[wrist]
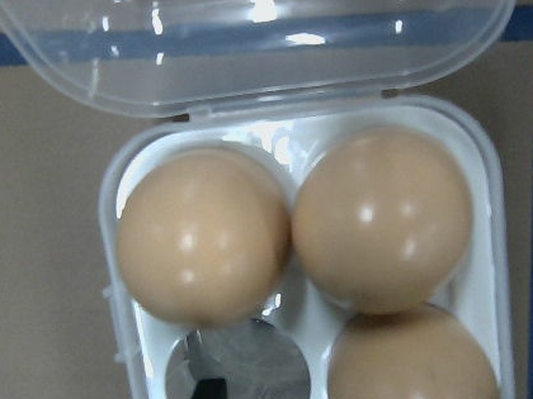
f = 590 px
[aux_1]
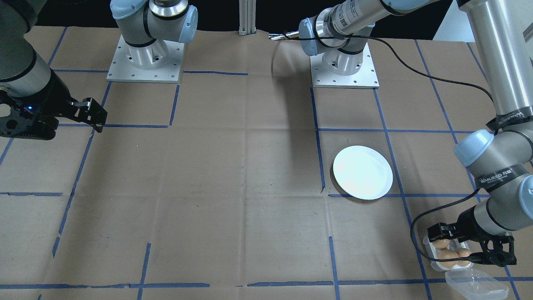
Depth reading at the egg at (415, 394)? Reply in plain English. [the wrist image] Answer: The egg at (415, 394) sits 13.1 centimetres from the camera.
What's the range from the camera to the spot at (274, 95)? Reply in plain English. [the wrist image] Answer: The distance from the camera to the spot at (274, 95) is 17.4 centimetres.
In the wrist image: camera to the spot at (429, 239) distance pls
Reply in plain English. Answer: The spot at (429, 239) lies at roughly 12.4 centimetres from the camera.
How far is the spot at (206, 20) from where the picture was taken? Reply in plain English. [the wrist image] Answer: Measured from the camera, the spot at (206, 20) is 17.4 centimetres away.
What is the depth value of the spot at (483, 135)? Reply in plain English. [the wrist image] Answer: The distance between the lens and the spot at (483, 135) is 16.7 centimetres.
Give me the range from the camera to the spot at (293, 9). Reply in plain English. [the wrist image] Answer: From where the picture was taken, the spot at (293, 9) is about 17.0 centimetres away.
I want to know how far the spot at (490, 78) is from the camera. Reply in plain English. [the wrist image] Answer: Relative to the camera, the spot at (490, 78) sits at a depth of 16.7 centimetres.
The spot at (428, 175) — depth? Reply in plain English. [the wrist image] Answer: The image puts the spot at (428, 175) at a depth of 12.5 centimetres.
